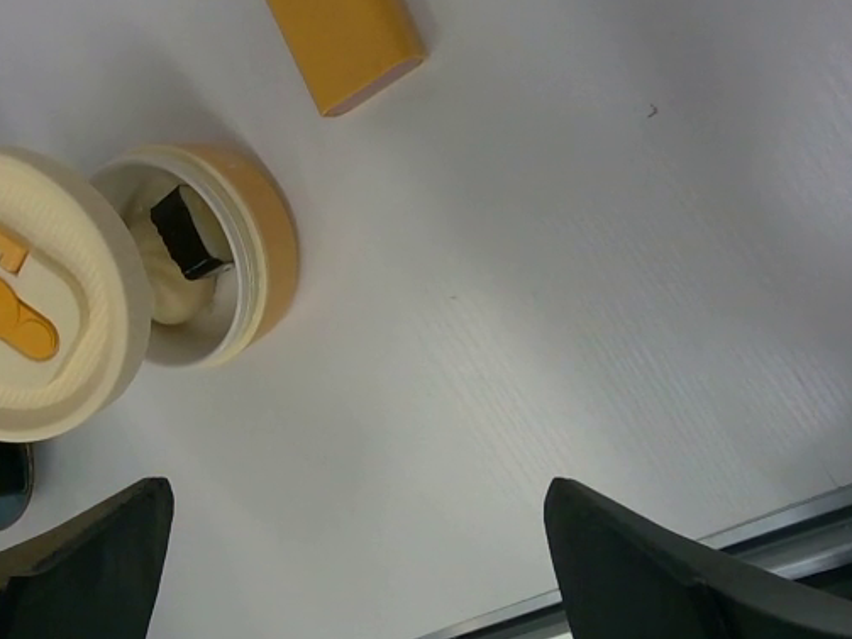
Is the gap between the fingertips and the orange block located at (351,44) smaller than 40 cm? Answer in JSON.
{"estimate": true}
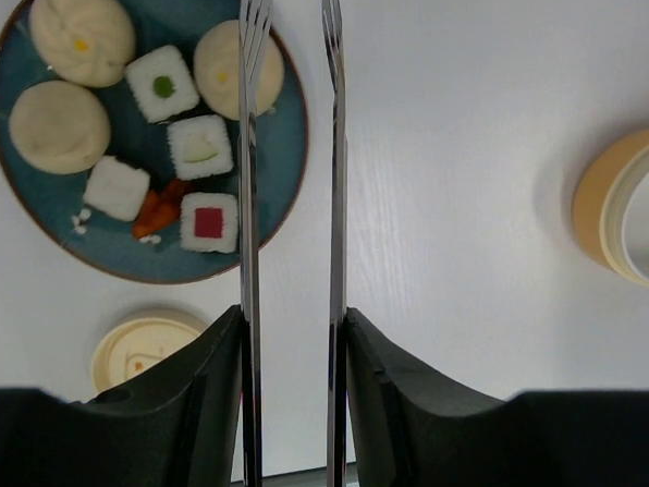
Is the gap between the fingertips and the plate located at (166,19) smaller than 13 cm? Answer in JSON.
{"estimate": false}
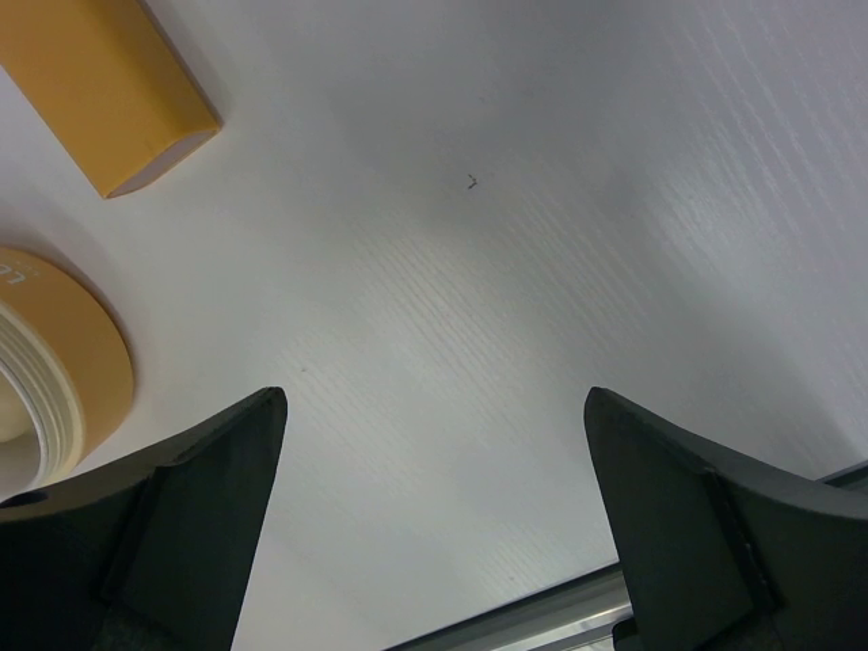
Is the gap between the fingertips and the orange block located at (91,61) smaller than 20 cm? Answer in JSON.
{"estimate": true}
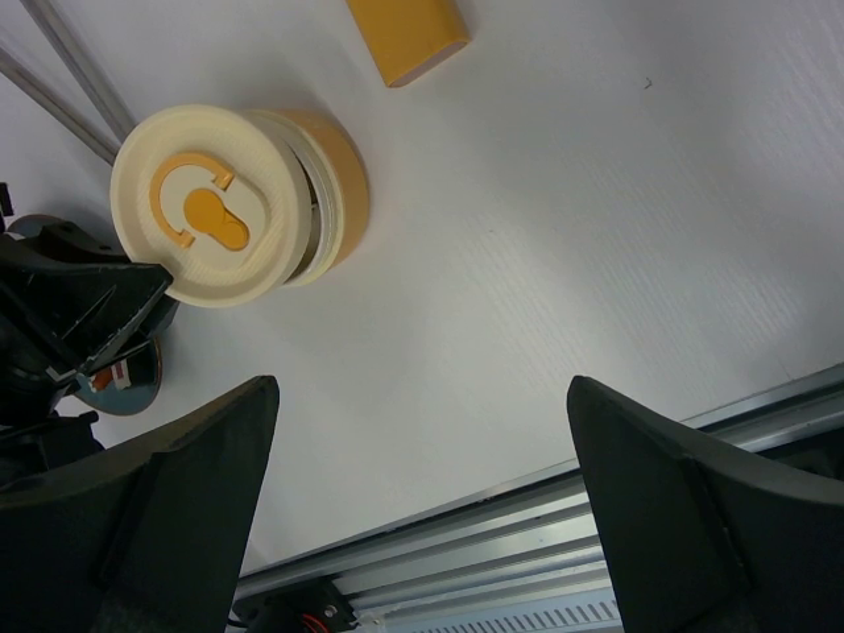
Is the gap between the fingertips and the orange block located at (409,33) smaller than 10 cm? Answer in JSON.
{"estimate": false}
